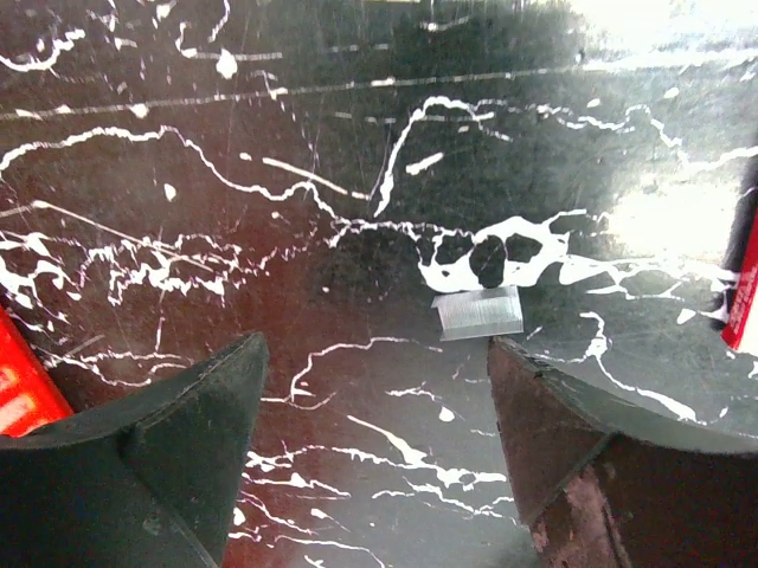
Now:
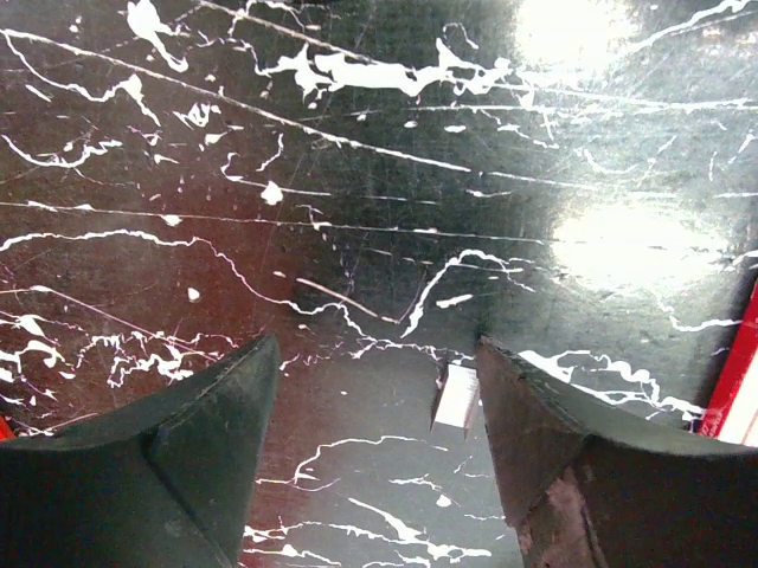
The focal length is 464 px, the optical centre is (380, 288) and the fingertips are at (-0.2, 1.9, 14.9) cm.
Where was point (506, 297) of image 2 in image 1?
[480, 152]
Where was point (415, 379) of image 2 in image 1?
[396, 265]
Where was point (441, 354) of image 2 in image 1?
[419, 231]
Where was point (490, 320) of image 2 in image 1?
[467, 182]
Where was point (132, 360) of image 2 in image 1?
[126, 273]
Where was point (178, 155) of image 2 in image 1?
[135, 36]
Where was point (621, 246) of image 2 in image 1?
[605, 67]
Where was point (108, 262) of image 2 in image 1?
[91, 166]
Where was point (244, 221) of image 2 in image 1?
[205, 101]
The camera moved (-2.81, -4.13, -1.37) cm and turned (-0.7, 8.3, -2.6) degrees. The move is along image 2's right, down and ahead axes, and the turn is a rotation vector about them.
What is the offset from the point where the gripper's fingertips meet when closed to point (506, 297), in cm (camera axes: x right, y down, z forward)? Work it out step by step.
Same point in image 1: (480, 152)
Lens distortion: small
Without the rotation = (480, 152) rotated by (0.7, -8.3, 2.6) degrees = (418, 152)
Shift in y = 152 − 297 = -145 px
Pixels from centre = 152 − 288 = -136 px
Depth = (focal length × move down − pixels from centre × move ahead) ÷ shift = (464 × (-4.13) − (-136) × (-1.37)) ÷ (-145) = (-1916.32 − 186.32) ÷ (-145) = -2102.64 ÷ (-145) = 14.5 cm
Right of the camera = (x − centre x) × depth ÷ focal length = (506 − 380) × 14.5 ÷ 464 = 3.9 cm
Down from the camera = (y − centre y) × depth ÷ focal length = (297 − 288) × 14.5 ÷ 464 = 0.3 cm
Offset = (right, down, depth) − fingertips = (3.9, 0.3, 14.5) − (-0.2, 1.9, 14.9) = (4.1, -1.6, -0.4) cm
Would the fingertips close on that exact spot? maybe
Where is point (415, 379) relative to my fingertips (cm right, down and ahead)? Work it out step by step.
Same point in image 1: (396, 265)
Lens distortion: small
Without the rotation = (396, 265) rotated by (0.7, -8.3, 2.6) degrees = (330, 258)
Shift in y = 258 − 379 = -121 px
Pixels from centre = 258 − 288 = -30 px
Depth = (focal length × move down − pixels from centre × move ahead) ÷ shift = (464 × (-4.13) − (-30) × (-1.37)) ÷ (-121) = (-1916.32 − 41.1) ÷ (-121) = -1957.42 ÷ (-121) = 16.2 cm
Right of the camera = (x − centre x) × depth ÷ focal length = (415 − 380) × 16.2 ÷ 464 = 1.2 cm
Down from the camera = (y − centre y) × depth ÷ focal length = (379 − 288) × 16.2 ÷ 464 = 3.2 cm
Offset = (right, down, depth) − fingertips = (1.2, 3.2, 16.2) − (-0.2, 1.9, 14.9) = (1.4, 1.3, 1.3) cm
Would the fingertips close on that exact spot? maybe
